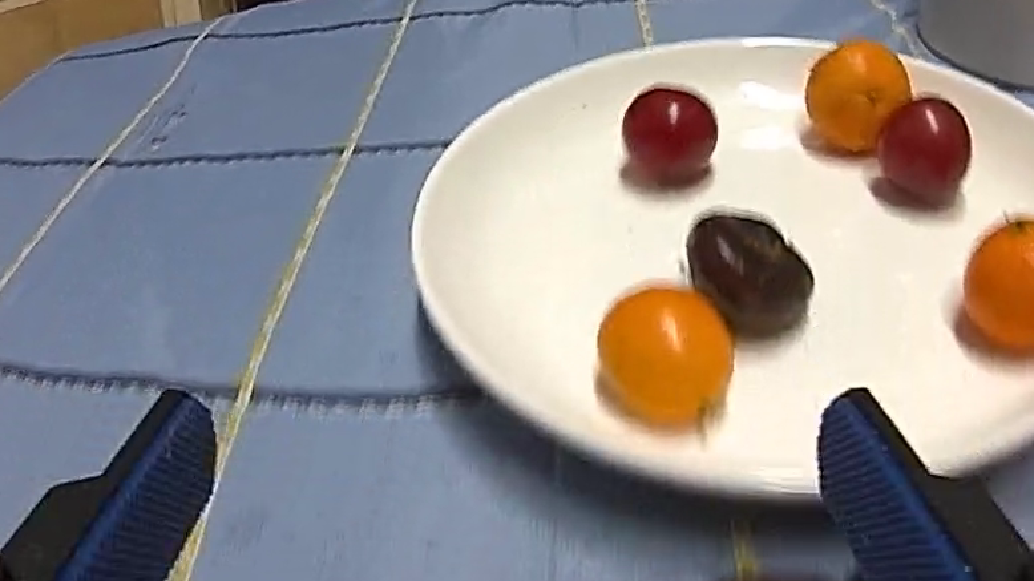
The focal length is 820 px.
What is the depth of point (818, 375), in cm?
23.4
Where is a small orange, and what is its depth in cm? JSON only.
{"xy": [1032, 274], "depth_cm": 20.6}
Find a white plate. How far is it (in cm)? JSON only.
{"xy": [529, 233], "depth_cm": 30.8}
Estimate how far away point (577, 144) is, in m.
0.348
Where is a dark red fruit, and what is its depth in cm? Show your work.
Position in the image: (670, 130)
Opposite edges: (622, 134), (717, 134)
Size in the image = 717 - 622 = 95 px
True size ~ 3.8 cm
Distance from the camera = focal length * true size / size in the image = 820 * 3.8 / 95 = 32.8 cm
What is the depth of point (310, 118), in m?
0.442
